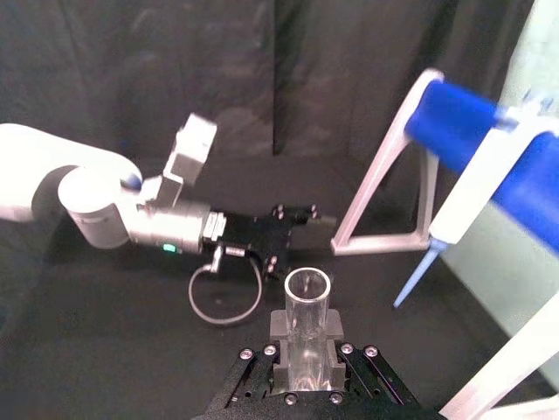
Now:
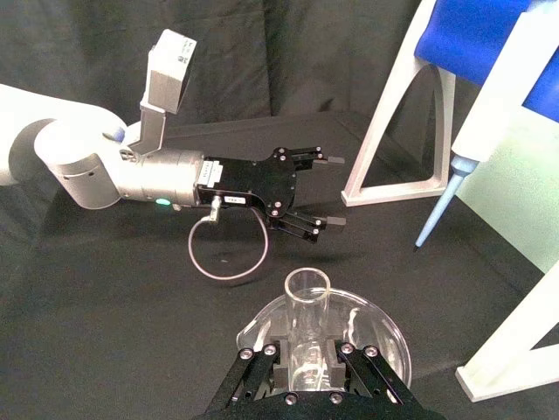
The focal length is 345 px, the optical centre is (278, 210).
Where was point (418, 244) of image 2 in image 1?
[399, 301]
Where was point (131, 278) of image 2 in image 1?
[131, 313]
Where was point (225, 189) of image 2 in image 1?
[227, 241]
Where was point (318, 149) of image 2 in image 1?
[313, 208]
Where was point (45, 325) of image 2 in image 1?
[47, 354]
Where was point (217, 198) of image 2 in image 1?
[218, 248]
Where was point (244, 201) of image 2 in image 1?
[243, 253]
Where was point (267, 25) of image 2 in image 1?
[274, 75]
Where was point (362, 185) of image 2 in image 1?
[351, 235]
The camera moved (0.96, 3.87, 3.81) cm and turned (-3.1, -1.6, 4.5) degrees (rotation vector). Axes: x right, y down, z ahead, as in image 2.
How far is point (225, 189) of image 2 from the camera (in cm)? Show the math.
Match in image 1: (227, 241)
Lens distortion: small
Corrected for the turn = (227, 241) rotated by (3.1, 1.6, -4.5) degrees = (239, 226)
Shift in y = 226 - 189 = 37 px
Pixels from centre = 226 - 210 = 16 px
Depth = (focal length · move down - pixels from centre · move ahead) / shift = (345 · 3.87 - 16 · 3.81) / 37 = (1335.15 - 60.96) / 37 = 1274.19 / 37 = 34.4 cm
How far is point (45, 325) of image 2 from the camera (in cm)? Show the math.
Match in image 1: (47, 354)
Lens distortion: small
Corrected for the turn = (47, 354) rotated by (3.1, 1.6, -4.5) degrees = (76, 347)
Shift in x = 76 - 45 = 31 px
Pixels from centre = 76 - 278 = -202 px
Depth = (focal length · move right - pixels from centre · move ahead) / shift = (345 · 0.96 - (-202) · 3.81) / 31 = (331.2 - (-769.62)) / 31 = 1100.82 / 31 = 35.5 cm
